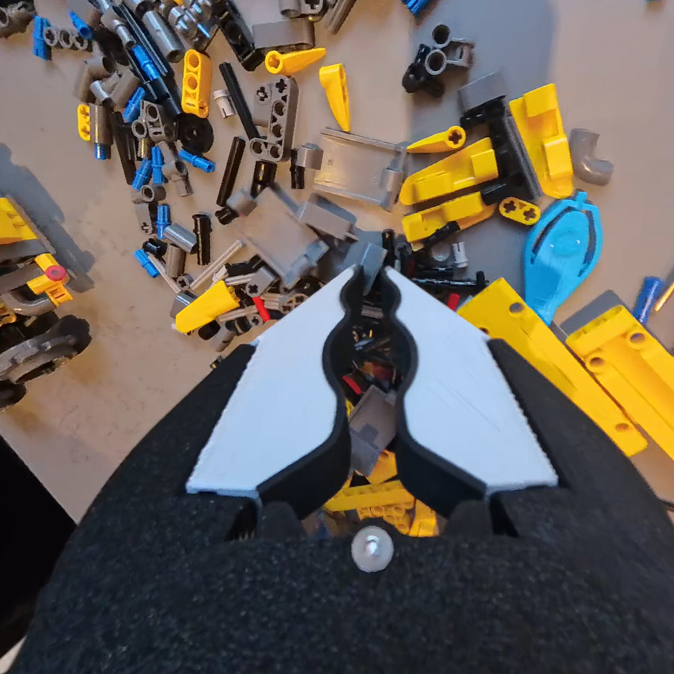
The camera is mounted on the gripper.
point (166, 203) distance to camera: 7.4in.
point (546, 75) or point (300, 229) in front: Point (546, 75).
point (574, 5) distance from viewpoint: 4.2in.
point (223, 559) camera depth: 2.2in.
